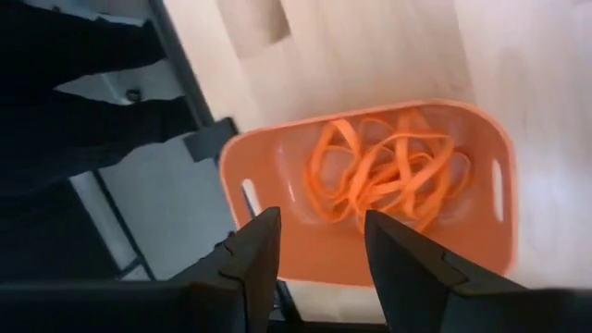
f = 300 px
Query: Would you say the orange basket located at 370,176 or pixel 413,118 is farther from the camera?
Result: orange basket located at 370,176
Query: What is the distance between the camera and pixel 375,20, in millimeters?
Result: 179
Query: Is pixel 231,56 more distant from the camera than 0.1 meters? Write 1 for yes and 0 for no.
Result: 1
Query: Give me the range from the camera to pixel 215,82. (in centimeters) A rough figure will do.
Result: 24
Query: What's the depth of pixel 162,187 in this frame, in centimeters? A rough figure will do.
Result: 157
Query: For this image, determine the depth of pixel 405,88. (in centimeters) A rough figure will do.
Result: 19
